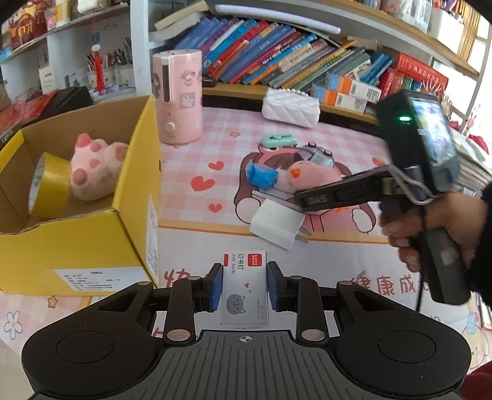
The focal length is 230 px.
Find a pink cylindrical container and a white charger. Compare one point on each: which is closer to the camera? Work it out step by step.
Pink cylindrical container: pixel (178, 98), depth ~ 32.2 cm
White charger: pixel (277, 222), depth ~ 24.9 cm
Depths: 24.9 < 32.2
Answer: white charger
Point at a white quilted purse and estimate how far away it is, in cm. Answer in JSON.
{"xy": [291, 108], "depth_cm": 43.6}
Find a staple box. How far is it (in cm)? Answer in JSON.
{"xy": [244, 289], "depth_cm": 12.7}
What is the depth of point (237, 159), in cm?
36.6
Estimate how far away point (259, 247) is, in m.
0.254
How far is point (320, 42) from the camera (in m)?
0.453
